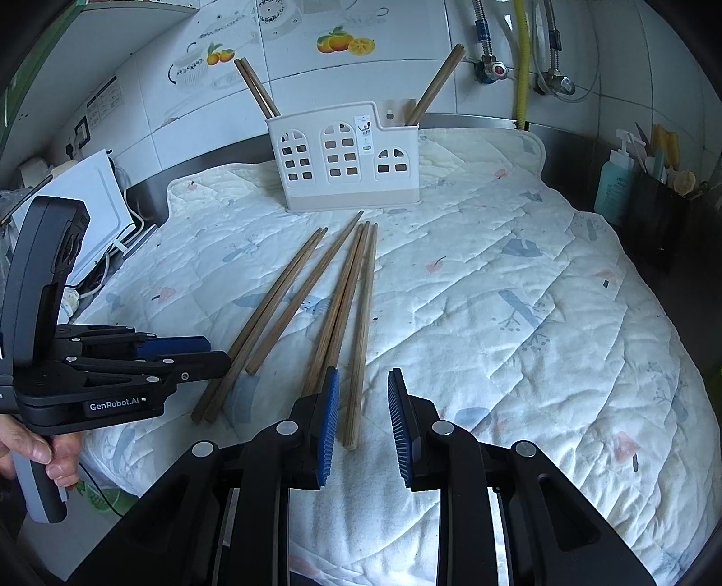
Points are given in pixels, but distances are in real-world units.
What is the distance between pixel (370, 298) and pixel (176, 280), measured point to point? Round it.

25 centimeters

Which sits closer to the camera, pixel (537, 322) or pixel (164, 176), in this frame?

The closer one is pixel (537, 322).

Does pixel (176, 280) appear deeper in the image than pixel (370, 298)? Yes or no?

Yes

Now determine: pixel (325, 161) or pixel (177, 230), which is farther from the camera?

My answer is pixel (177, 230).

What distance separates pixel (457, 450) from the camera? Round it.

Depth: 7 centimeters.

